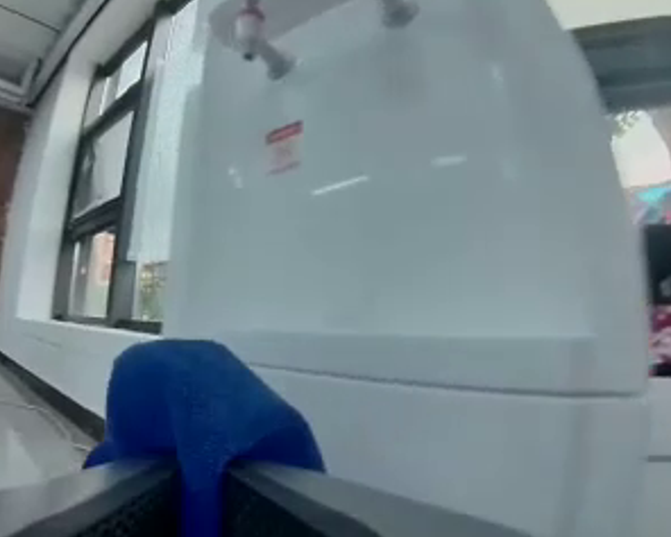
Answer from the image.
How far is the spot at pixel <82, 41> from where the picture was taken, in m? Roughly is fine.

1.96m

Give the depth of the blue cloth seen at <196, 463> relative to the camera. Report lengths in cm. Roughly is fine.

9cm

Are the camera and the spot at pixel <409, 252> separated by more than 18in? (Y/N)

N

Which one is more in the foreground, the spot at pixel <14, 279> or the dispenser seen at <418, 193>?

The dispenser seen at <418, 193>

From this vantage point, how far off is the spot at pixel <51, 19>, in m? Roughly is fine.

1.87m

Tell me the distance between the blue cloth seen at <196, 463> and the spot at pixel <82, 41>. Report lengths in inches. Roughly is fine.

128in

